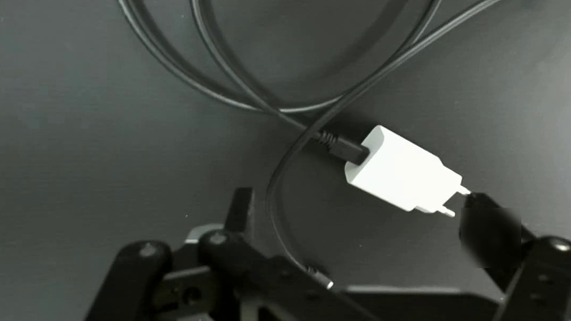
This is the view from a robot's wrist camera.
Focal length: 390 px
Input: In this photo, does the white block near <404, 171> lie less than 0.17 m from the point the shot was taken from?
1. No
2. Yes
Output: 1. No
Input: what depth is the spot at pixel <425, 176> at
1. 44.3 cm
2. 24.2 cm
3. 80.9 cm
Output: 2. 24.2 cm
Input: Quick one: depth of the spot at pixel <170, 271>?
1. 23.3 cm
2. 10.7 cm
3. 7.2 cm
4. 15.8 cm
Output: 2. 10.7 cm
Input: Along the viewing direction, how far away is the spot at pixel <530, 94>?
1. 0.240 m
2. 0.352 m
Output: 1. 0.240 m
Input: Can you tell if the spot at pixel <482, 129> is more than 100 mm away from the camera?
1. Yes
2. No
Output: 1. Yes
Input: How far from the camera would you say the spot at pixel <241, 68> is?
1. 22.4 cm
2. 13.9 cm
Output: 1. 22.4 cm
